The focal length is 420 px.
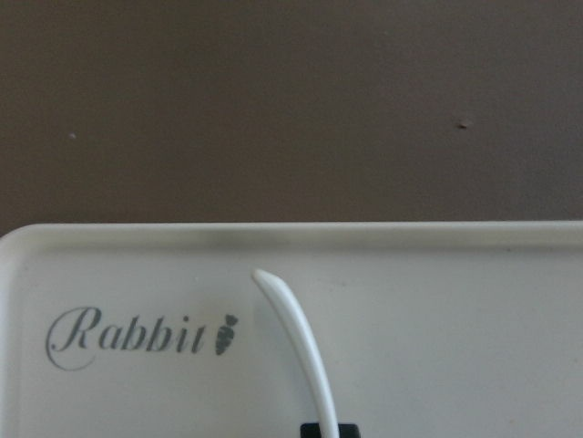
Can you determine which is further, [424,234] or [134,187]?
[134,187]

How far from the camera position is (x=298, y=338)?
0.173 metres

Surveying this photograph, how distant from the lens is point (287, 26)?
7.59 inches

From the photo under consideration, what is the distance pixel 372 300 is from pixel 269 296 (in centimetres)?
4.3

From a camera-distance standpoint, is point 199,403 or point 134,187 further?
point 134,187

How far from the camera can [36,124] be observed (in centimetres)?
21.0

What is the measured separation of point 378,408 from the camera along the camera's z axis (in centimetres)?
16.9

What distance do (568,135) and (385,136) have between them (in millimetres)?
73

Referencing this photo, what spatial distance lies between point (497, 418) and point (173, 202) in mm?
162

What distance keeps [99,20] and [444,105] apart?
171 millimetres

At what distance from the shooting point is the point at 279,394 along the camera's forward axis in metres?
0.175

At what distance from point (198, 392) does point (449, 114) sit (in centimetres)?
15.9

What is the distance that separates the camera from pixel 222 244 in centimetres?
18.3

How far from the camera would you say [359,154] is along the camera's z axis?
7.20 inches

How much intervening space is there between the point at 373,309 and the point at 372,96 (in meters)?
0.092

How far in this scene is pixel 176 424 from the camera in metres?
0.177

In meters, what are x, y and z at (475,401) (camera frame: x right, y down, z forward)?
(0.071, 0.072, 0.165)

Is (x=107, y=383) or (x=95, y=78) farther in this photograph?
(x=95, y=78)

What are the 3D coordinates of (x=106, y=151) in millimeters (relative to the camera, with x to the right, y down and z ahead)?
(-90, -32, 202)

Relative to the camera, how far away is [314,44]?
7.48 inches

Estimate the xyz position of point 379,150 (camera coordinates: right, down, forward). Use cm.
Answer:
(3.7, -2.9, 18.2)
